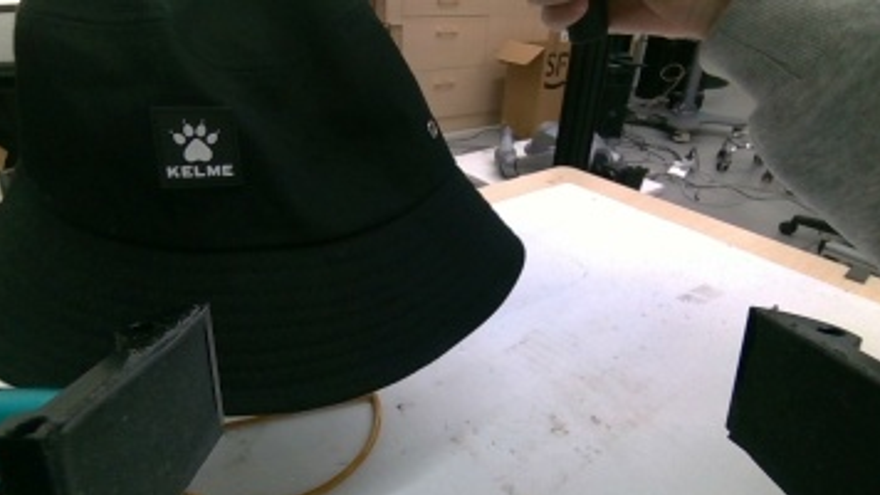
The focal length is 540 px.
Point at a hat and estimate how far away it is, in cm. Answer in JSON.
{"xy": [241, 181], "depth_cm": 21.8}
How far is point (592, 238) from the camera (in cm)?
65.9
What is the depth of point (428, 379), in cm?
43.5
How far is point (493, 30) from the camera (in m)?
3.13
